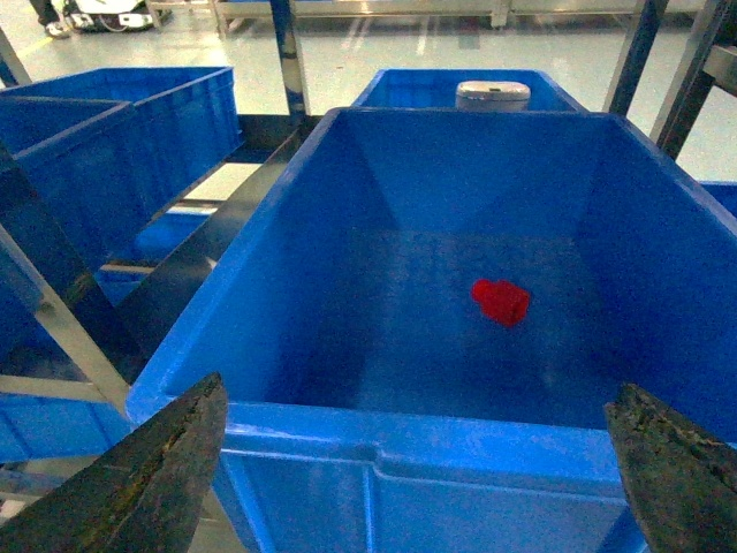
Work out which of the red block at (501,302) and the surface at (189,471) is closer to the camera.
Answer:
The surface at (189,471).
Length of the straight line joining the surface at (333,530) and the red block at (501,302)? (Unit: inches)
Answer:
12.1 inches.
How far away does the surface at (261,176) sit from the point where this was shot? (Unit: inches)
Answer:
31.1 inches.
